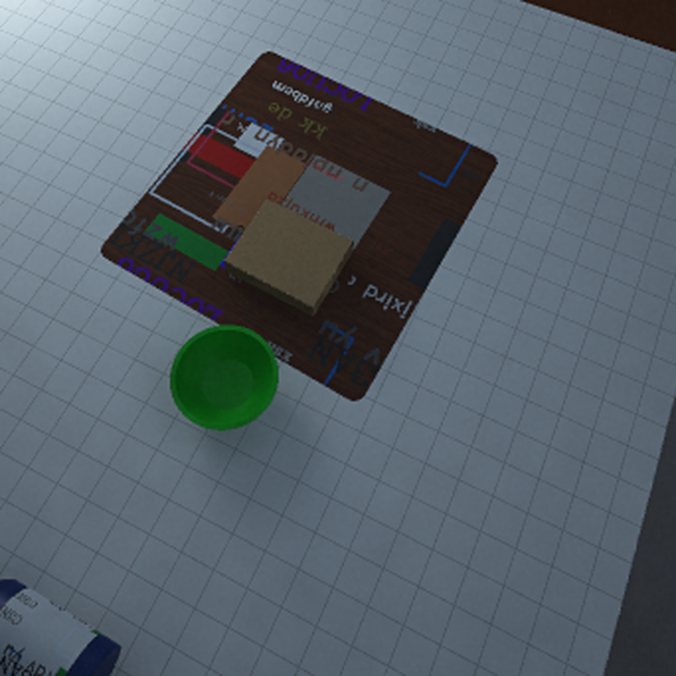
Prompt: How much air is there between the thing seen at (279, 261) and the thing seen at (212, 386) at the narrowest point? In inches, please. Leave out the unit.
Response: 2

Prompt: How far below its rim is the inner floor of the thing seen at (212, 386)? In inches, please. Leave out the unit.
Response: 1

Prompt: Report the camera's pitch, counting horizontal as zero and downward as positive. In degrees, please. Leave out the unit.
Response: 70

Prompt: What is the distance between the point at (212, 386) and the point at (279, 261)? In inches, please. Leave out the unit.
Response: 5

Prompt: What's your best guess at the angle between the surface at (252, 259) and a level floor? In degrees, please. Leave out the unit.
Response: 1

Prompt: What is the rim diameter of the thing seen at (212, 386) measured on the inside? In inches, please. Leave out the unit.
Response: 3

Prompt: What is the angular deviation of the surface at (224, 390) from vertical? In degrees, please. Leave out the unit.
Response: 90

